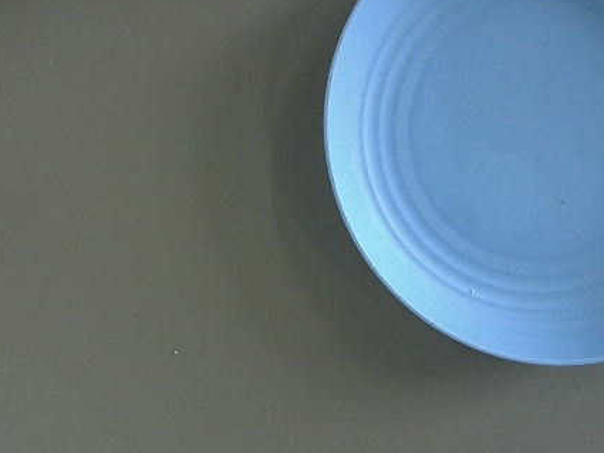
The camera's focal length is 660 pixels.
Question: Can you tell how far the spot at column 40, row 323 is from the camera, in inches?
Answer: 12.9 inches

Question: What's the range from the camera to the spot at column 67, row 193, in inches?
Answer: 12.8 inches

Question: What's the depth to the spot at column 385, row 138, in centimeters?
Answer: 32.7 centimeters

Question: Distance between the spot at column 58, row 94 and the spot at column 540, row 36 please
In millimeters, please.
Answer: 243 millimeters

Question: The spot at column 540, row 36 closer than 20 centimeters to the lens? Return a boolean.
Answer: false

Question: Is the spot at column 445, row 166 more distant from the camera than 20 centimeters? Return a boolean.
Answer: true

